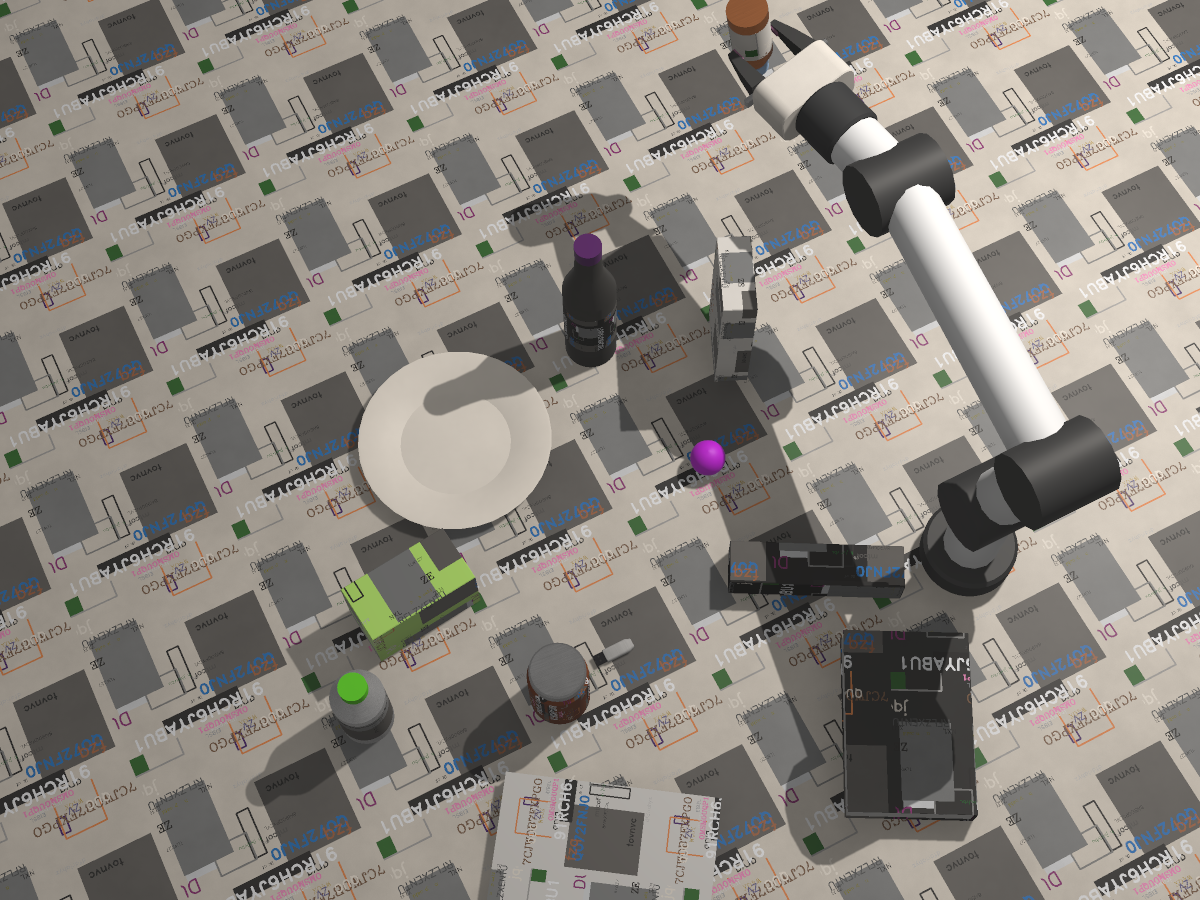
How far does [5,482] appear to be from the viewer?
2029mm

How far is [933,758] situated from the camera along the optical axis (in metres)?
1.86

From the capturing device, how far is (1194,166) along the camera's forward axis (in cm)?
217.8

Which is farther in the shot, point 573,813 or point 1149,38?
point 1149,38

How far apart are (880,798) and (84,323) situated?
106.2cm

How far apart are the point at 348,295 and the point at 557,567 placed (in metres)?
0.42

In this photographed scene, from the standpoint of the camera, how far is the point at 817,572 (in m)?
1.94

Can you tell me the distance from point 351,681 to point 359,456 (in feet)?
1.02

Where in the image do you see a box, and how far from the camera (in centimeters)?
(732, 308), 190.9 centimeters

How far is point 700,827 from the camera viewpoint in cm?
185.2

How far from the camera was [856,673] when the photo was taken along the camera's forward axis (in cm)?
190.1

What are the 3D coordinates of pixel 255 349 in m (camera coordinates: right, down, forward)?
(-0.402, -0.117, 2.092)

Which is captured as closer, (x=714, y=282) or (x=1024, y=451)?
(x=1024, y=451)

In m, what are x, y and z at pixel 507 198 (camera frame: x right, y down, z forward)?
(-0.112, -0.304, 2.169)

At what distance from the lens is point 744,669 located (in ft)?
6.35

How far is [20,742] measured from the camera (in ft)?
6.27

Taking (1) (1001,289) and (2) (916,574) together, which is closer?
(2) (916,574)

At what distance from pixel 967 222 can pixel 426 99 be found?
2.233 feet

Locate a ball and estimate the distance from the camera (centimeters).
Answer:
[707, 457], 199.2 centimeters
